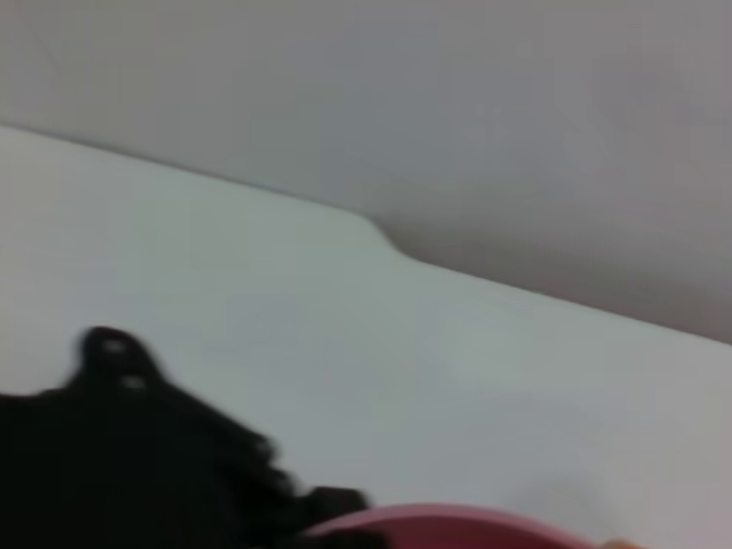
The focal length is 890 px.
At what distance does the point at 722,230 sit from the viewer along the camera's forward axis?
39.4 centimetres

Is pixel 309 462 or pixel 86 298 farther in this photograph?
pixel 86 298

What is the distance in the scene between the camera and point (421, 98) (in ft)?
1.408

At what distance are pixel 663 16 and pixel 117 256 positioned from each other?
33.4cm

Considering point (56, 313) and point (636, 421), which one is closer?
point (636, 421)

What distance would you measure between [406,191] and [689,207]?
15.0 cm

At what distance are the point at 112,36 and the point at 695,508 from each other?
39.8 centimetres

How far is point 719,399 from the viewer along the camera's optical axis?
1.271 ft

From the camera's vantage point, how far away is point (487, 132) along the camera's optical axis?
423 millimetres

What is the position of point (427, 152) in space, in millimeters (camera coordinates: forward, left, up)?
(453, -31, 62)

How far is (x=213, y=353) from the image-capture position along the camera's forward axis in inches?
17.94

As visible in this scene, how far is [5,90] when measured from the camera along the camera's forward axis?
2.103ft

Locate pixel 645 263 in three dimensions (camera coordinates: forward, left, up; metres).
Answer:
(0.431, -0.133, 0.005)

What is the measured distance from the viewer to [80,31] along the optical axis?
0.536m

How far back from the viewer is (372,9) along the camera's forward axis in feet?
1.337

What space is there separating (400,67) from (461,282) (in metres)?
0.116

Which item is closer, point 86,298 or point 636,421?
point 636,421

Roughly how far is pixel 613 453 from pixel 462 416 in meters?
0.066

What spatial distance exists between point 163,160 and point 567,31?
319mm

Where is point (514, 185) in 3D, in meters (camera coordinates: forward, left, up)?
(0.438, -0.072, 0.044)

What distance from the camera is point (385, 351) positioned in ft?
1.434
